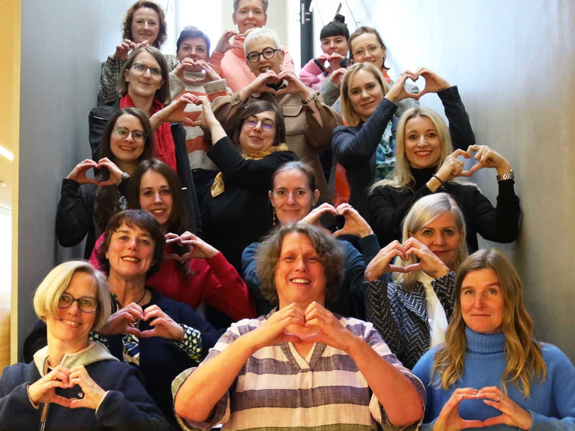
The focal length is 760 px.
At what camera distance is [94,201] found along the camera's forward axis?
3.21 metres

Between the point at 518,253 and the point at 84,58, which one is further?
the point at 84,58

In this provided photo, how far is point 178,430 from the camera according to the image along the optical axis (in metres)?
2.32

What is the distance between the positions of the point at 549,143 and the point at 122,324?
152cm

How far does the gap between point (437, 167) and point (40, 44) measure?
1732mm

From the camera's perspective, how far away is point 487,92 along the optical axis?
329 centimetres

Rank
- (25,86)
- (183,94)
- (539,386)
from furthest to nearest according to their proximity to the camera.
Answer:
1. (183,94)
2. (25,86)
3. (539,386)

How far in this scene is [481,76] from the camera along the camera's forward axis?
11.0ft

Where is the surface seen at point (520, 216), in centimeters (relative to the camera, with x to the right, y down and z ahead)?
(87, 0, 285)

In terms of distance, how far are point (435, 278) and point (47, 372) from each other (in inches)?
48.7

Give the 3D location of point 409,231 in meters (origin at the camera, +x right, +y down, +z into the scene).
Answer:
(0.43, 0.05, 2.68)

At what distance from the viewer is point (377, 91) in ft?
11.6

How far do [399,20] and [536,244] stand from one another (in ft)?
8.81

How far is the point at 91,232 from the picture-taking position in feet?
10.5

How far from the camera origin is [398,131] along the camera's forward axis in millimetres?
3203

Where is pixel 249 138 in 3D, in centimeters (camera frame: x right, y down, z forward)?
(-17, -35, 346)

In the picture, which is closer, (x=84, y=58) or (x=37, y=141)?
(x=37, y=141)

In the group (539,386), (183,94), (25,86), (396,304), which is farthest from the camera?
(183,94)

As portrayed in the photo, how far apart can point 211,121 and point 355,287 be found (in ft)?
4.14

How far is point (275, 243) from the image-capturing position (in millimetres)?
2332

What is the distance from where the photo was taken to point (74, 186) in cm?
318

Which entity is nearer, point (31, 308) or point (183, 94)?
point (31, 308)

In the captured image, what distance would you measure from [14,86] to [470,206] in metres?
1.83
